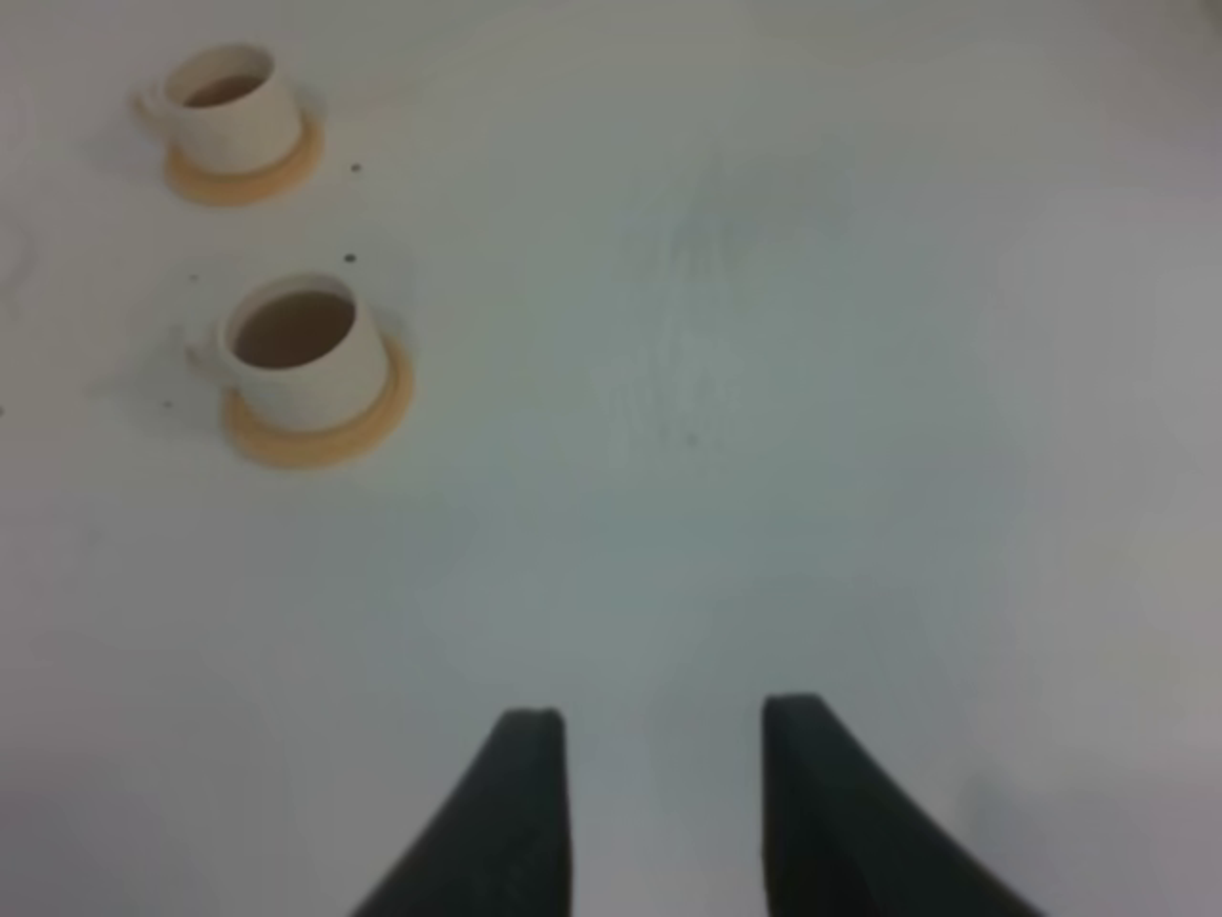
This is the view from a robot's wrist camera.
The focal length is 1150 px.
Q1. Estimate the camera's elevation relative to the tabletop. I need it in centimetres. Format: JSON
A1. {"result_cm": 36.2}

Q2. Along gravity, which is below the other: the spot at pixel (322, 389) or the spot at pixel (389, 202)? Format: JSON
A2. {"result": "spot at pixel (389, 202)"}

